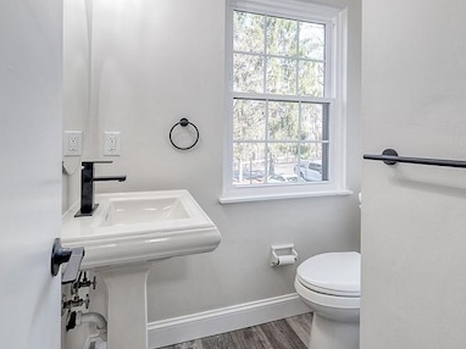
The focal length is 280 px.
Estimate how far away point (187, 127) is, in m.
1.514
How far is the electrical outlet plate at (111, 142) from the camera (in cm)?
140.6
